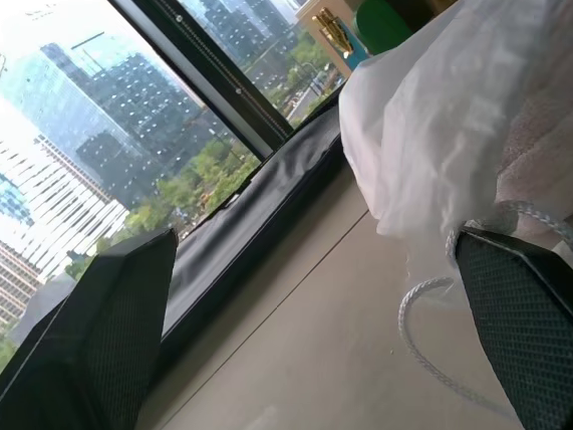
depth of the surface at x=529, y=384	7.1 cm
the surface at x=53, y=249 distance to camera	128.9 cm
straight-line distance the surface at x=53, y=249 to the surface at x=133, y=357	142.6 cm
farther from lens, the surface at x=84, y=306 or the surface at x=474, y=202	The surface at x=474, y=202
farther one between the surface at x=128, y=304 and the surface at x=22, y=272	The surface at x=22, y=272
